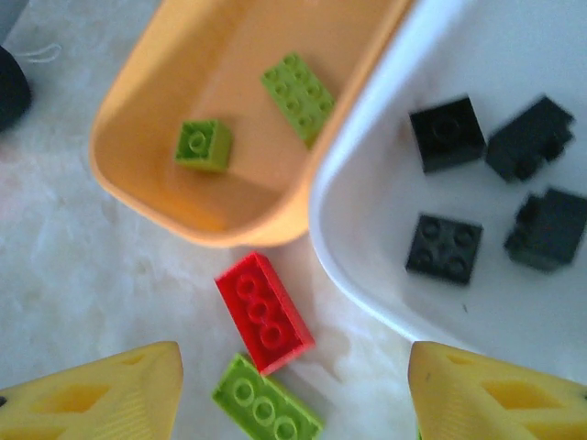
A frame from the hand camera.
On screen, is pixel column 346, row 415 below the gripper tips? Yes
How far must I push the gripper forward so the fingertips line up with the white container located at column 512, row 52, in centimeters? 16.6 centimeters
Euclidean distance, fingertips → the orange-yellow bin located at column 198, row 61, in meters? 0.255 meters
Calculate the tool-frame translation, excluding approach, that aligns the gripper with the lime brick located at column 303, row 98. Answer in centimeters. 0.6 centimeters right / 4.4 centimeters up
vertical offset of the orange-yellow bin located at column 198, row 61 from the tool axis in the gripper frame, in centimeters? 6.5 centimeters up
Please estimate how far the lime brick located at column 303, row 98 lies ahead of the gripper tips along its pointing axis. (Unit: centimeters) 17.9 centimeters
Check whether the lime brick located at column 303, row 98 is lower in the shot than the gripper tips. No
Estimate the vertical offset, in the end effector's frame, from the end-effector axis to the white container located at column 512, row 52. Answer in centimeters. 7.2 centimeters up
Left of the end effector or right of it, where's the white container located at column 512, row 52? Right
